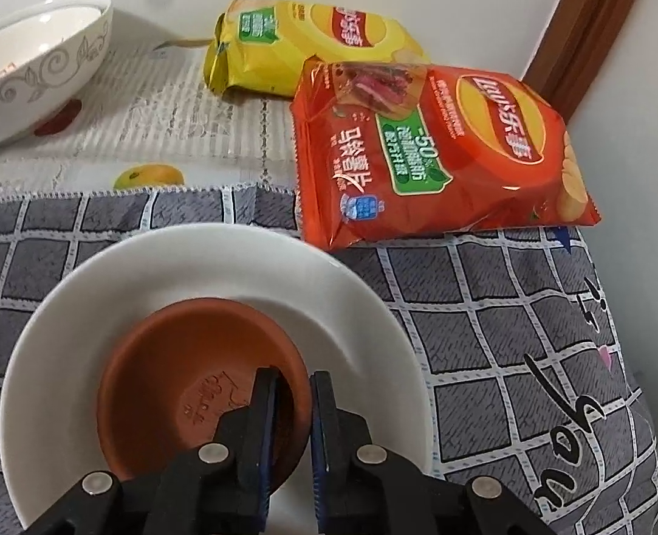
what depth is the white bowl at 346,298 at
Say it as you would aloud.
one hundred five millimetres

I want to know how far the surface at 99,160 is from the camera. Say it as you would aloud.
one hundred seventy-one millimetres

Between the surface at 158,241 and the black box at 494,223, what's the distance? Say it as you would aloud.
no black box visible

